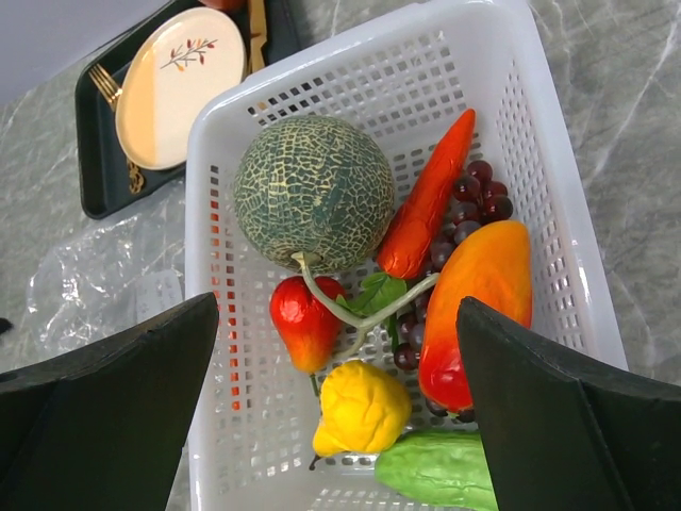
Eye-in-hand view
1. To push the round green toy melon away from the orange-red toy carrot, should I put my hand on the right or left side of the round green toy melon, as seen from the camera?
right
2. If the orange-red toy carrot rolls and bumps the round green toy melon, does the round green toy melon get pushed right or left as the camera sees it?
left
